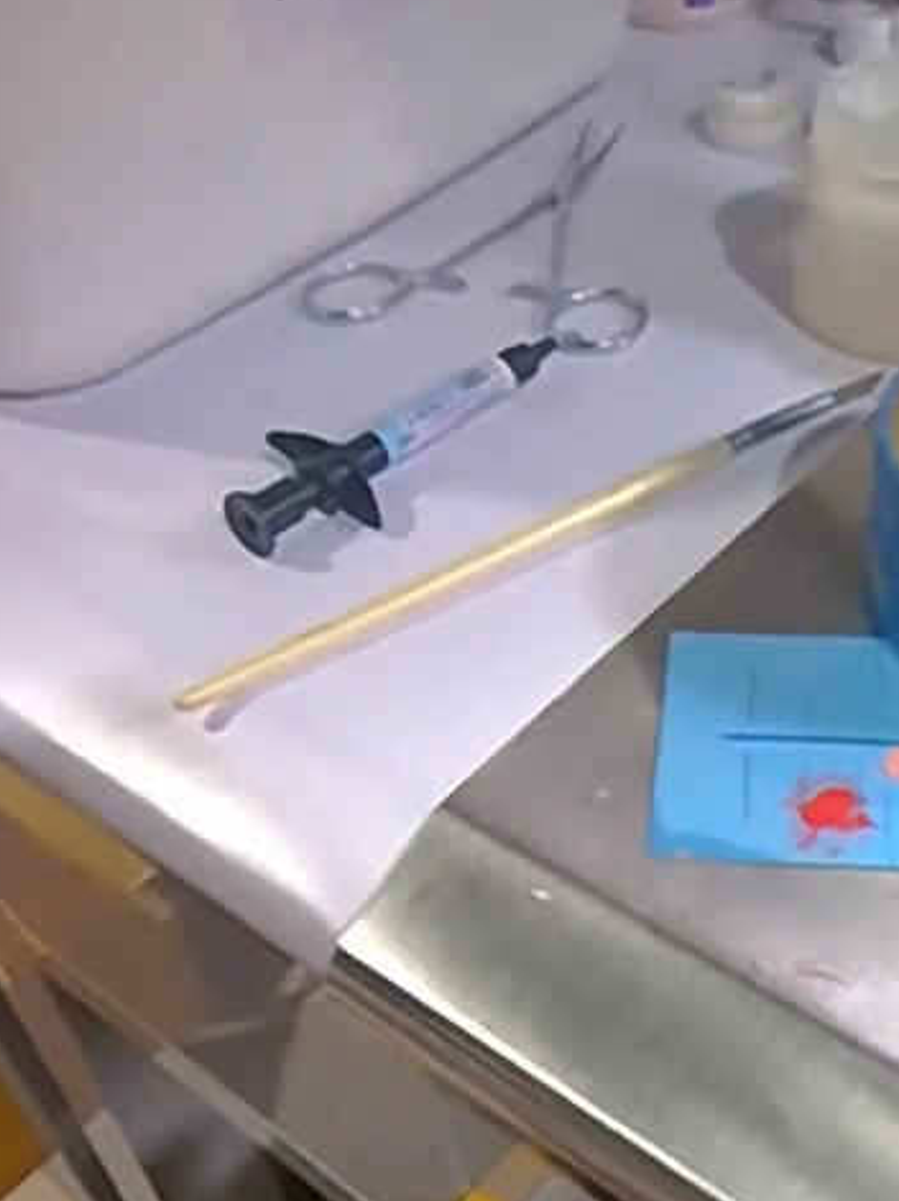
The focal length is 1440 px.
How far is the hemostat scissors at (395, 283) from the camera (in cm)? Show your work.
Edge pixels: (298, 305), (648, 307)
Physical size across the view: about 10.4 cm
Apparent size = sqrt((648 - 298)^2 + (307 - 305)^2) = 350 px
Depth = focal length * physical size / apparent size = 1440 * 10.4 / 350 = 42.8 cm
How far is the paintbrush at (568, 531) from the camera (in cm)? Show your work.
Edge pixels: (176, 711), (881, 374)
Physical size across the view: about 17.2 cm
Apparent size = sqrt((881 - 176)^2 + (711 - 374)^2) = 781 px
Depth = focal length * physical size / apparent size = 1440 * 17.2 / 781 = 31.7 cm
